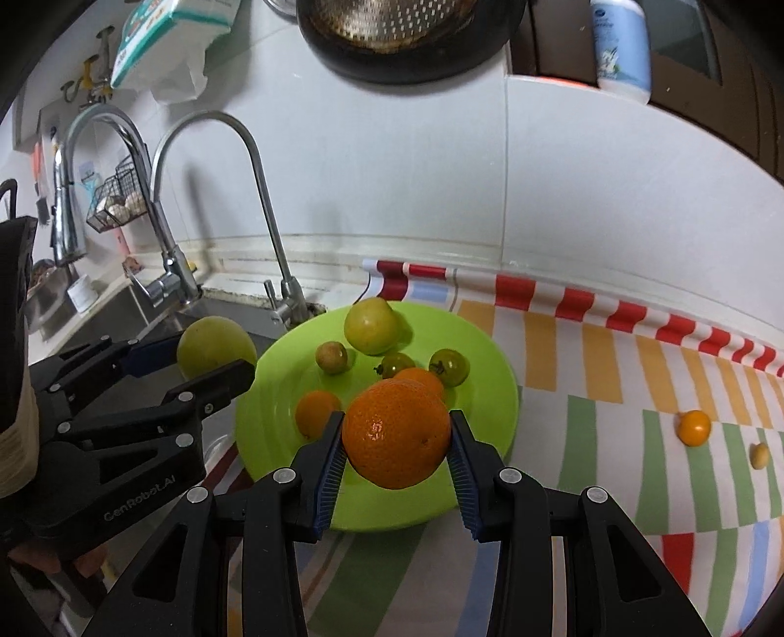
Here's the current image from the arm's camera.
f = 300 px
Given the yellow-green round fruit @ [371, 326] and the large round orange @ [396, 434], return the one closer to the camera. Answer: large round orange
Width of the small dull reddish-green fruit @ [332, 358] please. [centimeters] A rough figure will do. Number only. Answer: 3
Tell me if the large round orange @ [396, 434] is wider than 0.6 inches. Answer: Yes
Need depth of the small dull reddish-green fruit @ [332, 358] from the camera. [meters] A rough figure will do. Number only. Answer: 0.25
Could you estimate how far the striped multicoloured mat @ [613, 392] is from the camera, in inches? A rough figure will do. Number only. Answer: 8
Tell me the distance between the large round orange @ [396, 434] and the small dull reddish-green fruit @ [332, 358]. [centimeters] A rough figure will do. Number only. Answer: 16
